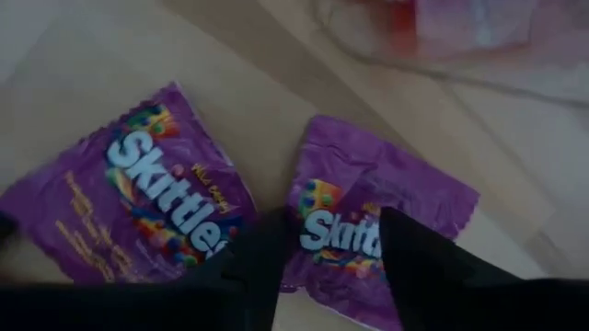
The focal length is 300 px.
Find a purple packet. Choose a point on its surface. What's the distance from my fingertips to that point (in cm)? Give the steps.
Where the fingertips would meet: pixel (326, 218), depth ~ 10.9 cm
Purple packet: pixel (135, 206), depth ~ 10.2 cm
Forward = object depth - fingertip depth = 10.2 - 10.9 = -0.7 cm
Right of the fingertips ~ -6.6 cm
Down from the fingertips ~ -0.5 cm
Straight-line distance = sqrt(forward**2 + right**2 + down**2) = sqrt((-0.7)**2 + (-6.6)**2 + (-0.5)**2) = 6.7 cm
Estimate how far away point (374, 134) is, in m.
0.118
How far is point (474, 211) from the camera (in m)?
0.128
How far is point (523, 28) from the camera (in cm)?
12.0
